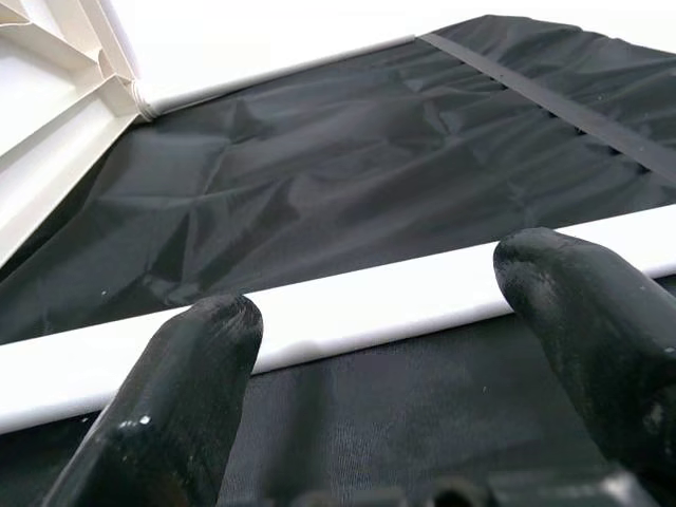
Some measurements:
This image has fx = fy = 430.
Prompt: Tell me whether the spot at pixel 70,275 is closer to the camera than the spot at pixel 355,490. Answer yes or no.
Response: no

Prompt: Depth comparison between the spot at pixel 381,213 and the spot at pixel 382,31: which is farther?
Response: the spot at pixel 382,31

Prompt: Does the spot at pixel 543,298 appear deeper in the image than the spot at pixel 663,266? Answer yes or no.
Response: no

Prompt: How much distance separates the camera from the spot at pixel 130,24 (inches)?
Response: roughly 19.8 inches

